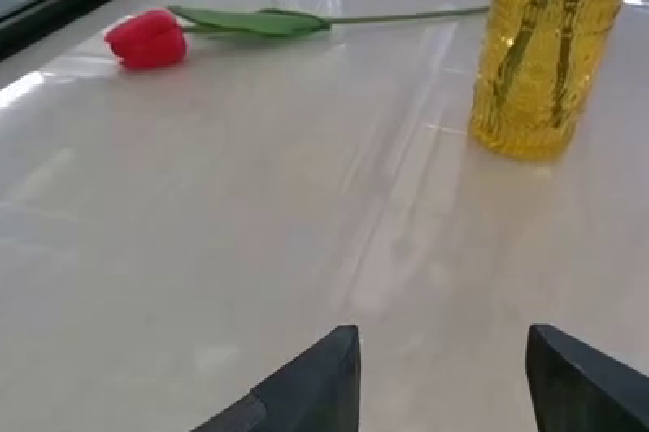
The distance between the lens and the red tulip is 13.2 in.
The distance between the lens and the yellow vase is 10.4 in.
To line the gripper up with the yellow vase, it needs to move 2.5 in to the right.
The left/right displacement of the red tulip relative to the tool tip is 6.7 in to the left.
